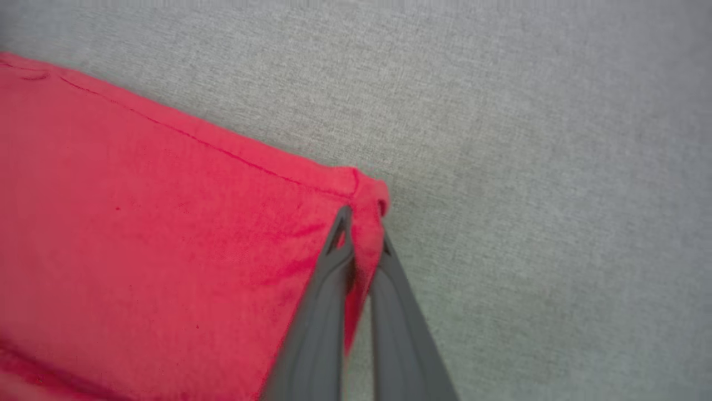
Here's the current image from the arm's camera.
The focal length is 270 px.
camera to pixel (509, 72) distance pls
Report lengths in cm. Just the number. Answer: 15
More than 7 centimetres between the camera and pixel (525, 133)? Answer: yes
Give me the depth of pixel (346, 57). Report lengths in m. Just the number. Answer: 0.15
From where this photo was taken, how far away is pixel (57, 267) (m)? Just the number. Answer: 0.13
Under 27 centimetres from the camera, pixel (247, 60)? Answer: yes
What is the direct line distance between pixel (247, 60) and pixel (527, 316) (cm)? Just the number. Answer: 20
